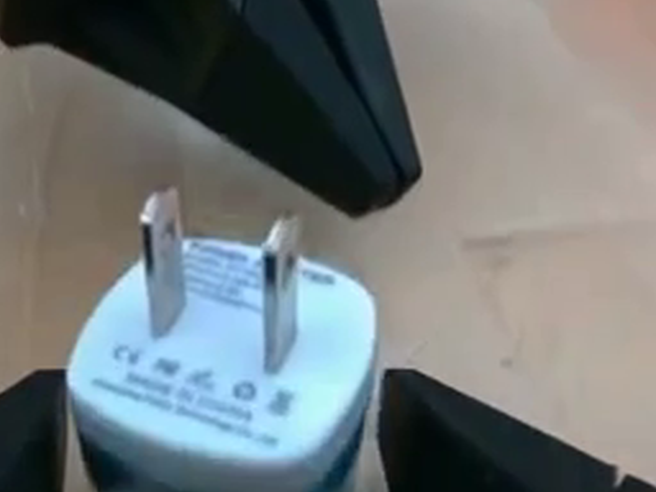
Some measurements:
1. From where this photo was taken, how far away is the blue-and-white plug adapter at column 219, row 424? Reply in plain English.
Depth: 7.8 centimetres.
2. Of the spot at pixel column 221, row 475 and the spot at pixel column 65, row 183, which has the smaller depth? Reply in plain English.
The spot at pixel column 221, row 475 is nearer the lens.
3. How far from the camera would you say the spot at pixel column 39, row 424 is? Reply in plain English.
Around 8.3 centimetres.
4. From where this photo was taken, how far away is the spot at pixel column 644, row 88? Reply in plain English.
Maybe 19.6 centimetres.
